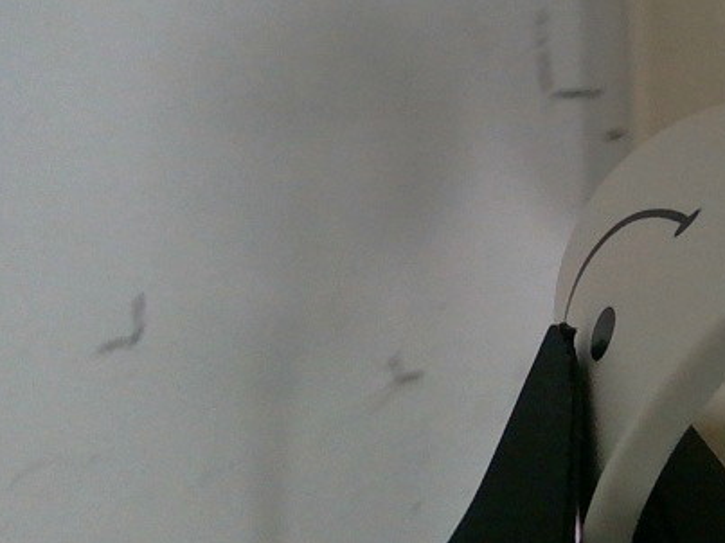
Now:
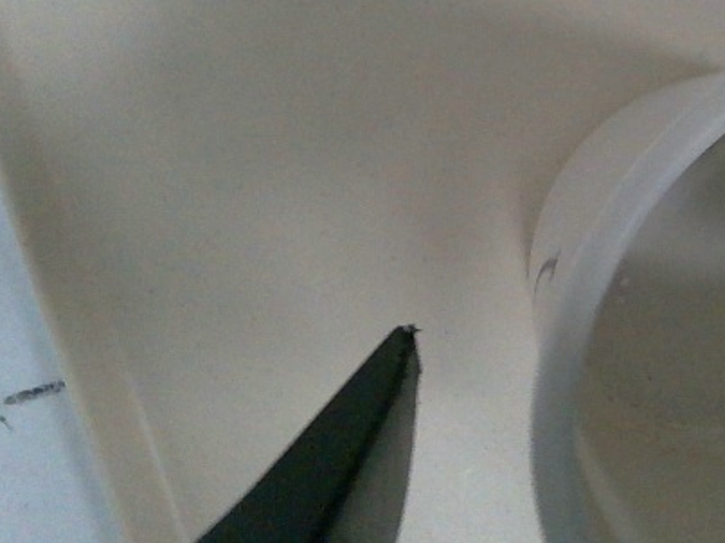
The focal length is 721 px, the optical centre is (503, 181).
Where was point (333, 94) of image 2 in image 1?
out of view
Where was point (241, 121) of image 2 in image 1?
out of view
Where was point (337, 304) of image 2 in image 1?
out of view
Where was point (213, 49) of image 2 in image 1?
out of view
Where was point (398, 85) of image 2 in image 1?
out of view
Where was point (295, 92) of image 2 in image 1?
out of view
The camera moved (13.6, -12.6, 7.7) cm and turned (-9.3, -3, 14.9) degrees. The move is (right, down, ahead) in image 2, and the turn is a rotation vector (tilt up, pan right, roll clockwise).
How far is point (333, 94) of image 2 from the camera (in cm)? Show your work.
In image 1: out of view, so can't triangulate
Estimated depth ≈ 15.2 cm
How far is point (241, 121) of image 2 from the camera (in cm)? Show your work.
In image 1: out of view, so can't triangulate
Estimated depth ≈ 15.1 cm
